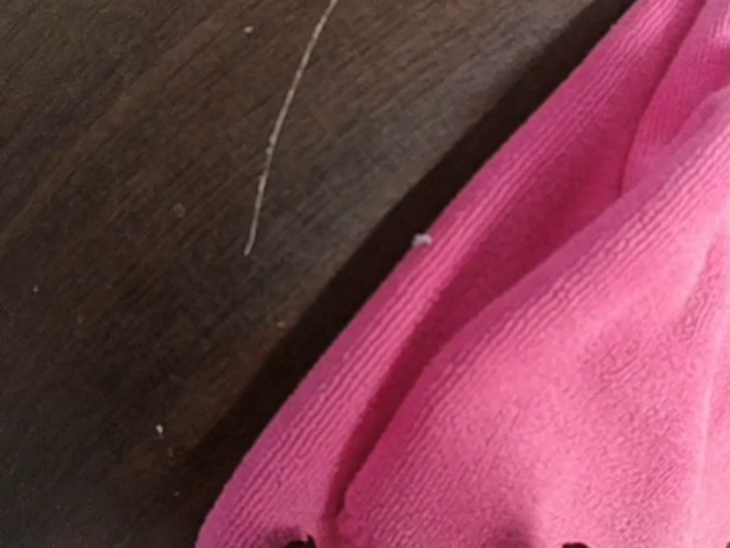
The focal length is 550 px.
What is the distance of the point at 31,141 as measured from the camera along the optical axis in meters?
0.08

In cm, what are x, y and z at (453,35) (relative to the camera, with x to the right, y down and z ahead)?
(1.7, -4.8, 10.1)

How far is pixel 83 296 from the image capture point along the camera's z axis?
0.09 metres

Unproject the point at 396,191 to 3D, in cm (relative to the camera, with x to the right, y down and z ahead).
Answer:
(0.6, -1.6, 10.3)

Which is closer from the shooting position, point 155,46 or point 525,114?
point 155,46

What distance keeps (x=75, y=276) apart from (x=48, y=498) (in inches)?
1.78

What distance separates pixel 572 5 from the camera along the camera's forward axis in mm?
107

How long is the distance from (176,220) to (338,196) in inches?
1.16

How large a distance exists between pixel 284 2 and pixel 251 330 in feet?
0.20

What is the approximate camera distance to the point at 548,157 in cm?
9.9

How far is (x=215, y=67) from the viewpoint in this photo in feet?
0.30

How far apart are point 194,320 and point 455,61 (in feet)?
0.23

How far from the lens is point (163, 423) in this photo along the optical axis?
0.10 metres

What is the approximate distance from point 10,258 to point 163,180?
0.105 ft

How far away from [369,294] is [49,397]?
65 mm

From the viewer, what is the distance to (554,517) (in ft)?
0.31

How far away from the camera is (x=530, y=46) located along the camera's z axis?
106 millimetres

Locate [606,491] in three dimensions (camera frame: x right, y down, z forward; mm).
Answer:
(49, 45, 99)

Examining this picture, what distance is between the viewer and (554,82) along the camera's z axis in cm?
10.9
